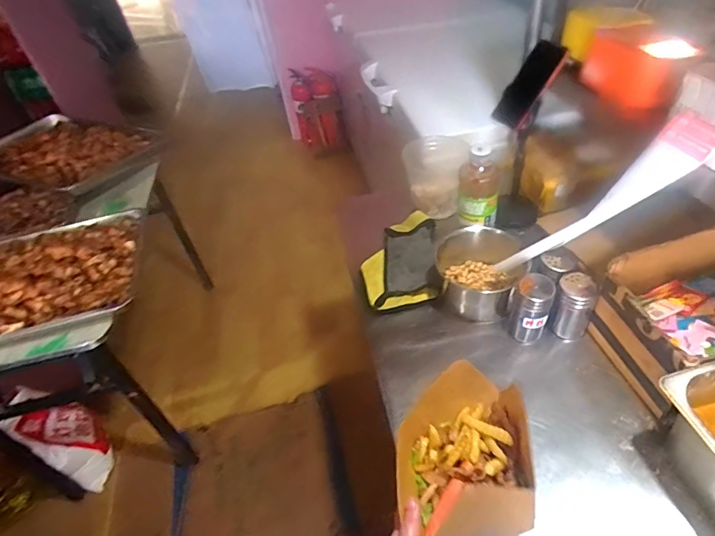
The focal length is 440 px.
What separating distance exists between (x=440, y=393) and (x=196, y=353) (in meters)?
1.510

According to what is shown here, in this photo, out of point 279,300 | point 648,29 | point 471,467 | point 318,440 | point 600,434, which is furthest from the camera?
point 279,300

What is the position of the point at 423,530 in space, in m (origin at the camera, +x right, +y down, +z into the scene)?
(0.080, 0.310, 0.509)

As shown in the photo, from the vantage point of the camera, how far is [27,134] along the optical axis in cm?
163.7

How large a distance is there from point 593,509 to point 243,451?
1.162 m

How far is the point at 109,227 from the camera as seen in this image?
4.001ft

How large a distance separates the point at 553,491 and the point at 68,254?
3.752 feet

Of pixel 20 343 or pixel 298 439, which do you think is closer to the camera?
pixel 20 343

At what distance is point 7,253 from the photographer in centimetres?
114.5

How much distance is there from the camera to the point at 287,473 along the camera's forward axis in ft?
4.576

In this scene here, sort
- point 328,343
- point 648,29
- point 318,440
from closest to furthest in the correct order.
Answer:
point 648,29 → point 318,440 → point 328,343

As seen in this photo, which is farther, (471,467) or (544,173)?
(544,173)

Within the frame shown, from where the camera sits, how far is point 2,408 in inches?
47.62

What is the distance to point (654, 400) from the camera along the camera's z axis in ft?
2.072

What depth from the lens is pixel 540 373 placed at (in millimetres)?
761

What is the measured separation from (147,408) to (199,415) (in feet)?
0.792

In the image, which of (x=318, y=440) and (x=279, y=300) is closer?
(x=318, y=440)

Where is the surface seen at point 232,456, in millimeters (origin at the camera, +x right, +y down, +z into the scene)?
(-400, 619, 1479)

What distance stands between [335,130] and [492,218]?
2207 millimetres

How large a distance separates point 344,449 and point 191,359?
2.720 feet

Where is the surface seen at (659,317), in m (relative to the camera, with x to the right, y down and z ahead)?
(0.494, 0.082, 0.663)

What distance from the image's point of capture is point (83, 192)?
138.2 cm

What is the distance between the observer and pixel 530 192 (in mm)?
1000
